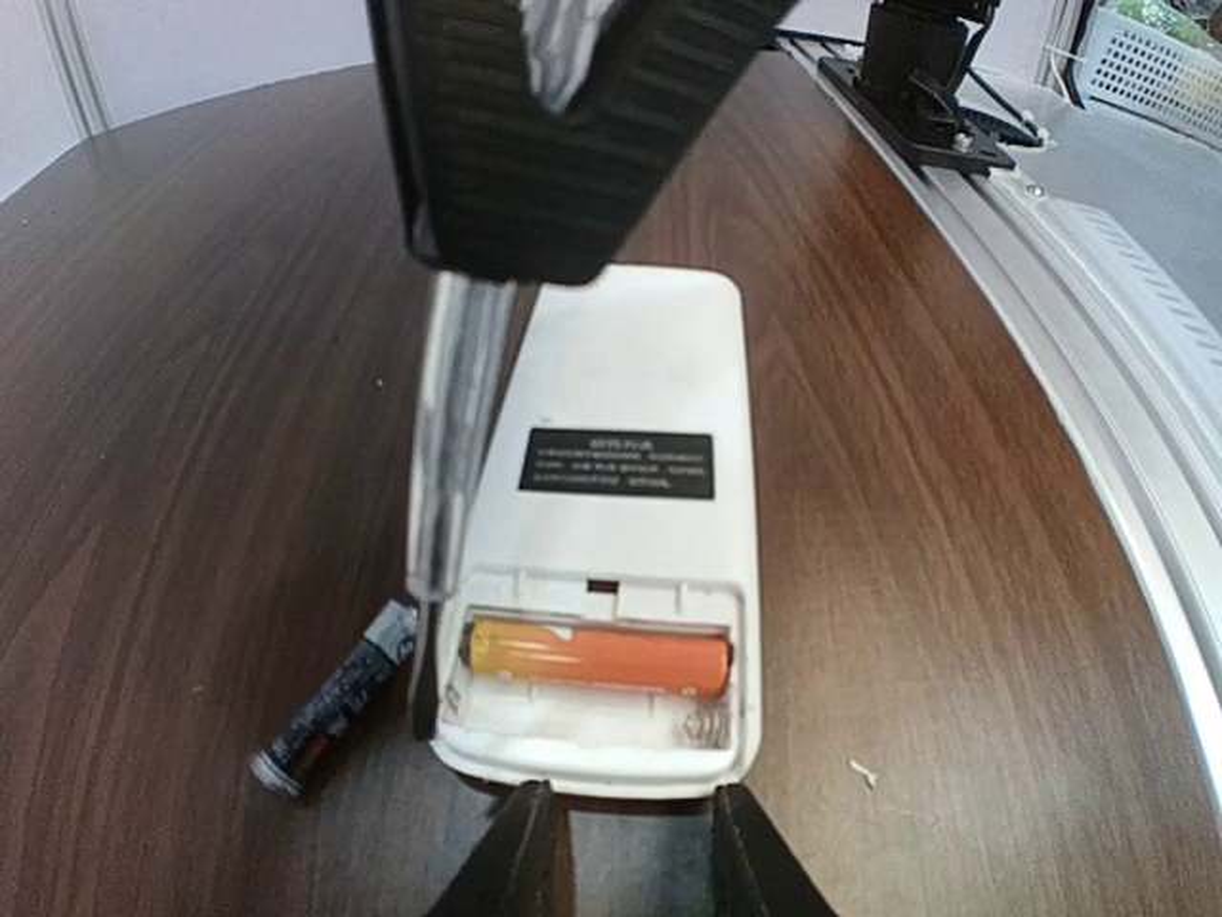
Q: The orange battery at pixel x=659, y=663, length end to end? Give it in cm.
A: 4.3
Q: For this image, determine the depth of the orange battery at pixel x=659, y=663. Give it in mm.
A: 100
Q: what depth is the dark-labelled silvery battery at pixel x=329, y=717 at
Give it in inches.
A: 4.0
